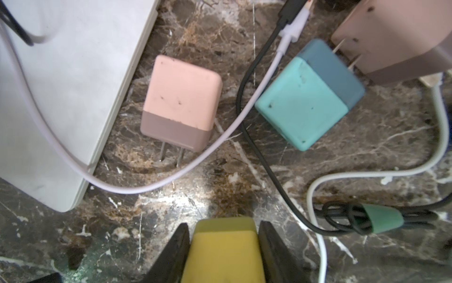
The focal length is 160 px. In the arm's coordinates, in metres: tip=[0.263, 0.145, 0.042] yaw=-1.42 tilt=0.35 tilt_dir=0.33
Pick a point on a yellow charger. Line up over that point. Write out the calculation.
Yellow charger: pixel (224, 255)
Where the gripper would land: (226, 231)
Offset right in the picture ≈ 0.000 m
Offset up in the picture ≈ 0.001 m
Picture right, in the arm's axes = (cos(yaw), sin(yaw)) = (cos(-1.42), sin(-1.42)) = (0.150, -0.989)
Picture up, in the arm's axes = (-sin(yaw), cos(yaw)) = (0.989, 0.150)
Move = offset right · picture right + offset up · picture up = 0.000 · (0.150, -0.989) + 0.001 · (0.989, 0.150) = (0.001, 0.000) m
Target = tip + move = (0.263, 0.145) + (0.001, 0.000) = (0.264, 0.145) m
Length of the move = √(0.001² + 0.000²) = 0.001 m
Already lined up (within 0.02 m)? 0.001 < 0.02, so yes
